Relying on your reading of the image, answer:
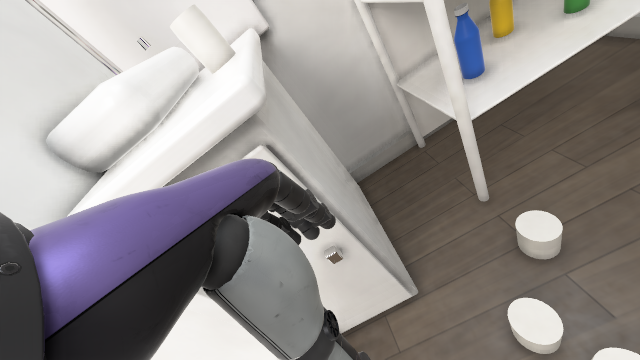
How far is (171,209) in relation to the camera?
0.101 m

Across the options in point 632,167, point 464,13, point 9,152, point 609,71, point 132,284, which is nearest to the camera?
point 132,284

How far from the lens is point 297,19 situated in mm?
891

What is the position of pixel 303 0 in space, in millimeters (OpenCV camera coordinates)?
(-59, -644, 862)

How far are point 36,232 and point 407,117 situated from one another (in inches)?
48.63

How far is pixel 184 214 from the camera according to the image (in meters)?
0.103

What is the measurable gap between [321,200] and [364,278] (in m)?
0.327

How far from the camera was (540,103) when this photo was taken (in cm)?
105.1

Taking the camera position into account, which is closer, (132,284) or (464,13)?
(132,284)

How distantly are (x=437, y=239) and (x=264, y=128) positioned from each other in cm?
84.2

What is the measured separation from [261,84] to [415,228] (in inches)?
35.74

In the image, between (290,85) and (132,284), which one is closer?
(132,284)

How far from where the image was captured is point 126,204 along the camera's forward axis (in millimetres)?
94

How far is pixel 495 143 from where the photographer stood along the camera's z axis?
3.454 feet

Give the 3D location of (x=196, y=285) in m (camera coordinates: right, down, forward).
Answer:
(-0.051, 0.044, 0.100)

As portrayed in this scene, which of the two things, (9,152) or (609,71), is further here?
(609,71)

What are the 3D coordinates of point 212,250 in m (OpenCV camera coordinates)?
(-0.049, 0.032, 0.110)

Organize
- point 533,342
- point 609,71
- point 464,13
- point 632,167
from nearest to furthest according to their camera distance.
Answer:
point 533,342 < point 464,13 < point 632,167 < point 609,71

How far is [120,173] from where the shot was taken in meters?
0.336

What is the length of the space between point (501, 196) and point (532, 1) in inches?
28.12

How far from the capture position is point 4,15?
483 millimetres

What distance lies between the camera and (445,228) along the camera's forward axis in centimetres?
94.7

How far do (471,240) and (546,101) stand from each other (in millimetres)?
728
